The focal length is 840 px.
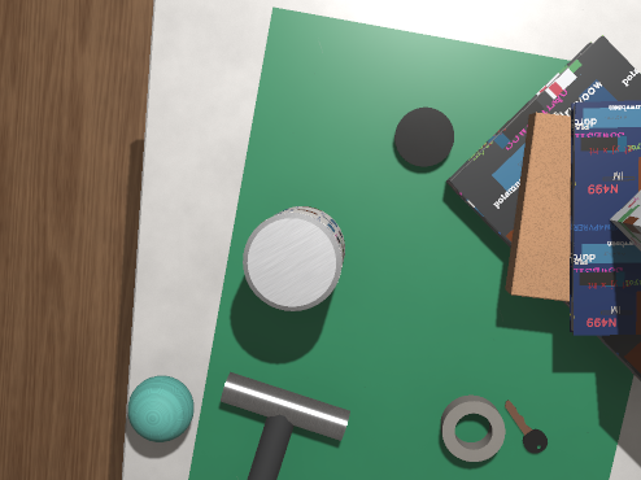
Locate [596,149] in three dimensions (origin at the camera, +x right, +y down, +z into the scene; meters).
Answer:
(0.206, -0.067, 0.635)

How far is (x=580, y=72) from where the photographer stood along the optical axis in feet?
2.204

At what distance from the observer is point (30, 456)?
169.8 centimetres

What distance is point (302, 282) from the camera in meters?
0.623

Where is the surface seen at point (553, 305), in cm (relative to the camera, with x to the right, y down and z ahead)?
(20.0, 5.6, 72.5)

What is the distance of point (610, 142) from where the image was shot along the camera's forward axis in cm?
63.4

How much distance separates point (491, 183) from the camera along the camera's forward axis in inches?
26.89

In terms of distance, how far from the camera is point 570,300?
657 mm

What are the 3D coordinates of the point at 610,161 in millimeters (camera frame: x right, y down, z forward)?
(217, -59, 635)

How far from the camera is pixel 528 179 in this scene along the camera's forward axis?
65.2 centimetres

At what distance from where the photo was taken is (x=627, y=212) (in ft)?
2.024

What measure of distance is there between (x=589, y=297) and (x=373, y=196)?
0.645ft

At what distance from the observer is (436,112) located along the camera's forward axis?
27.64 inches
